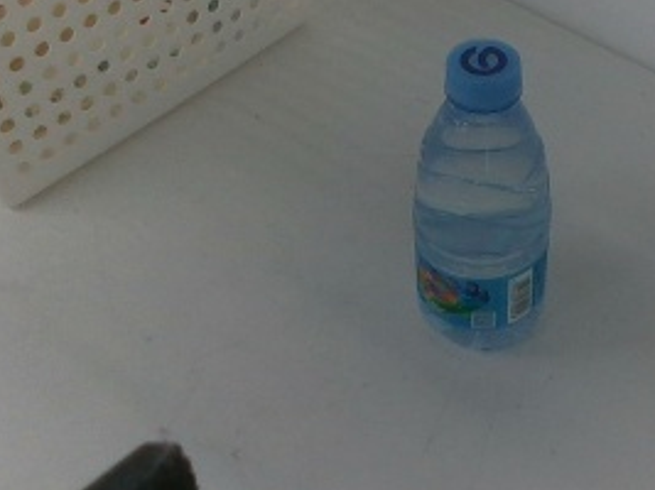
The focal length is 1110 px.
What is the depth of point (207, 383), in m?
0.56
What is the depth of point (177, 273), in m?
0.60
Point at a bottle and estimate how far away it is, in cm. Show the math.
Position in the image: (484, 184)
Edges: (414, 189), (547, 198)
Size in pixels = √((547 - 414)² + (198 - 189)²) = 133 px
Physical size ≈ 5.9 cm
Depth = focal length · physical size / size in pixels = 1110 · 5.9 / 133 = 49.2 cm
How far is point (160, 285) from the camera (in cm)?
59.7
